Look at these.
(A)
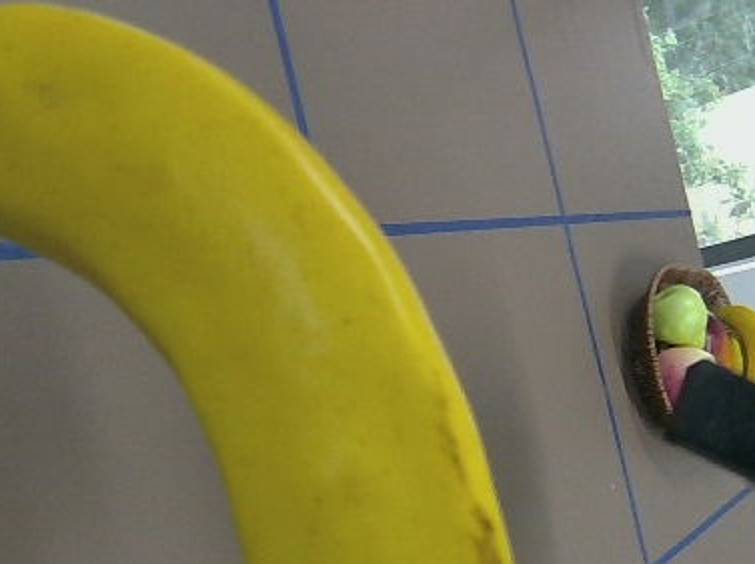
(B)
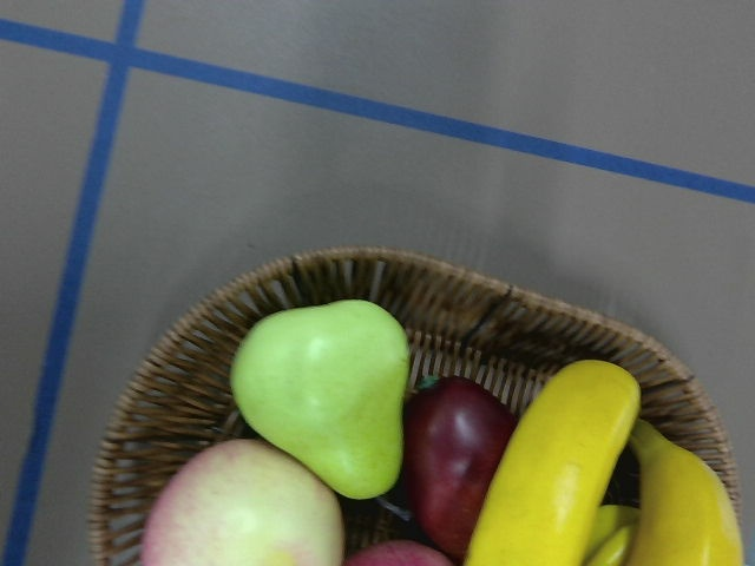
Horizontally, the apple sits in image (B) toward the left.
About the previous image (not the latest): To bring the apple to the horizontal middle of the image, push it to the left.
